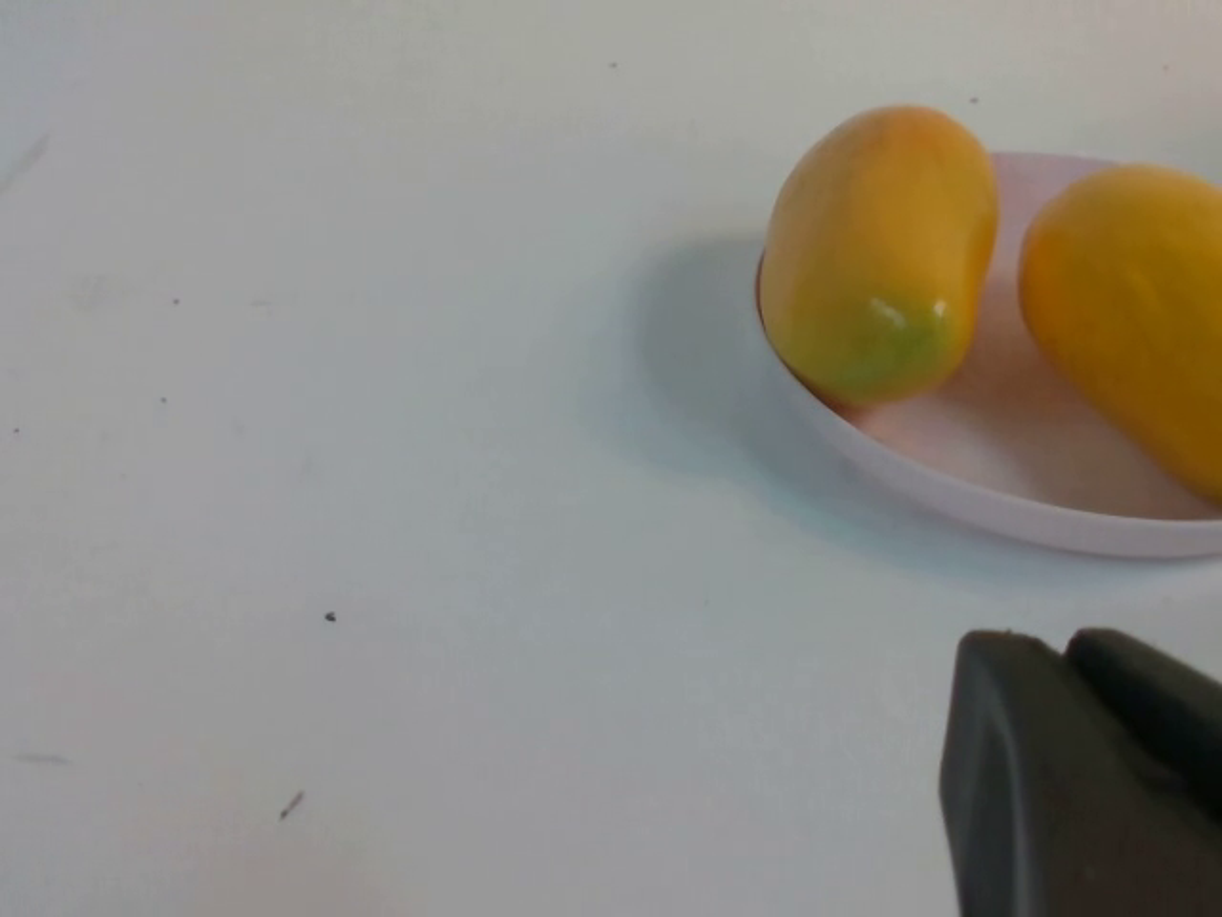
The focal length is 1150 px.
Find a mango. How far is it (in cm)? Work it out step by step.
Location: (884, 214)
Edges: (767, 228), (983, 279)
Span in pixels = sqrt((983 - 767)^2 + (279 - 228)^2) = 222 px
Physical span ≈ 5.9 cm
Distance = focal length * physical span / span in pixels = 1150 * 5.9 / 222 = 30.6 cm
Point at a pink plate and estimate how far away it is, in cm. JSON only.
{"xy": [1003, 449], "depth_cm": 31.8}
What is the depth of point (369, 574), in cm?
29.4
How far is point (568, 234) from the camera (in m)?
0.414
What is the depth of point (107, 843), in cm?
24.1
